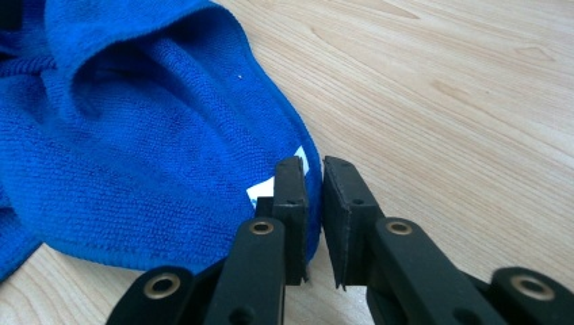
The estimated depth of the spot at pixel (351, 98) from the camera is 6.8 in.
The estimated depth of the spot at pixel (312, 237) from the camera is 3.8 in.
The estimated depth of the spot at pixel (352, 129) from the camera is 6.3 in.
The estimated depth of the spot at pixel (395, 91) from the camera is 6.8 in.
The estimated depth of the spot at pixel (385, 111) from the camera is 6.5 in.
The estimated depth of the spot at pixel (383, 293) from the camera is 2.6 in.
